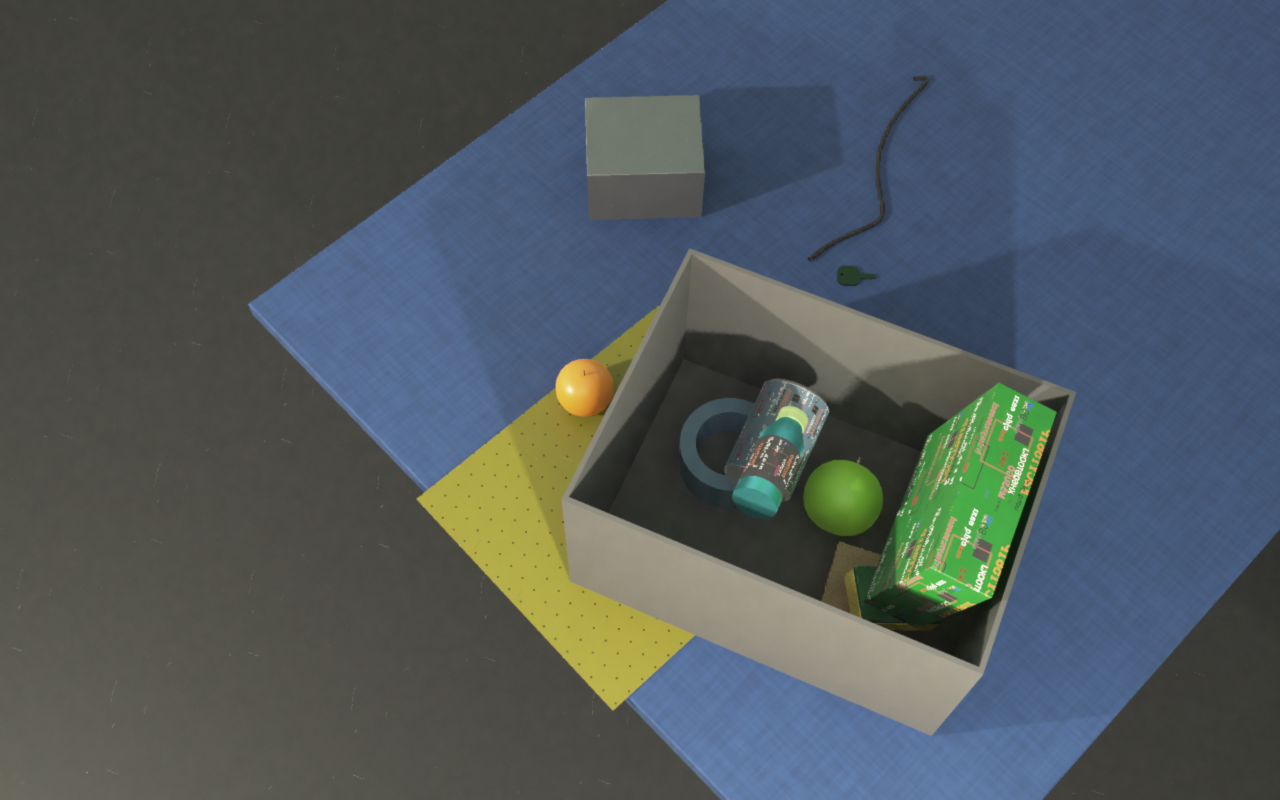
depth at the bottle at pixel [771, 465]: 1.29 metres.
camera depth of the spot at [586, 429]: 1.51 metres.
depth offset the key at pixel [851, 276] relative to the box at pixel [961, 509]: 0.41 metres.
the spot at [533, 288] range from camera: 1.59 metres.
nearer item, the spot at [831, 628] vs the spot at [730, 431]: The spot at [831, 628].
depth of the spot at [271, 453]: 2.25 metres.
